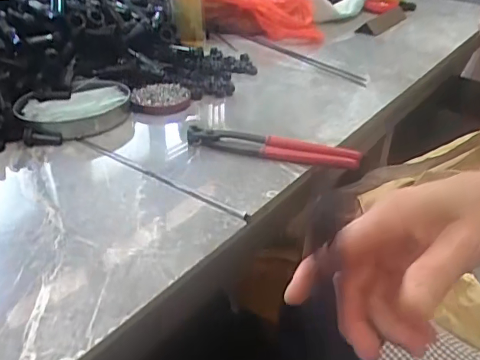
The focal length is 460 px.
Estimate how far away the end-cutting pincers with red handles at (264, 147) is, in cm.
55.1
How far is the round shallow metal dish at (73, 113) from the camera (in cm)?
59.2
